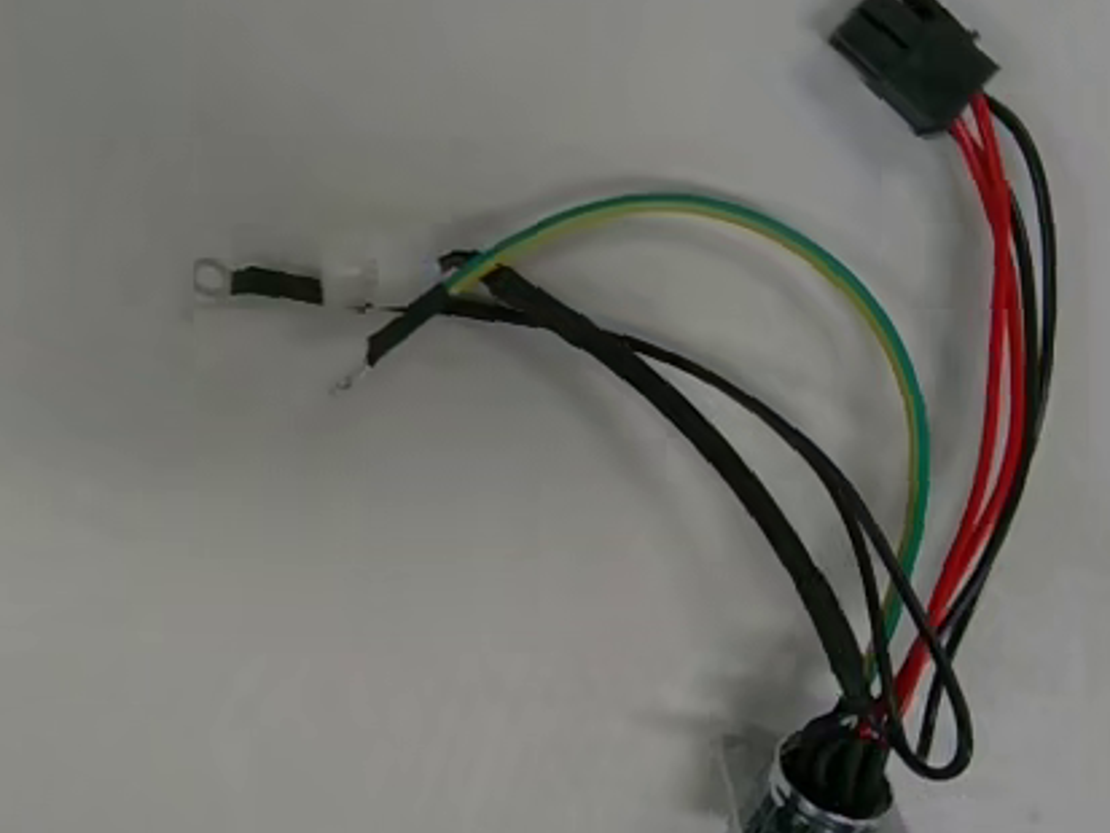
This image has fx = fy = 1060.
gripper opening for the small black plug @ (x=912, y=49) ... 2.6 cm
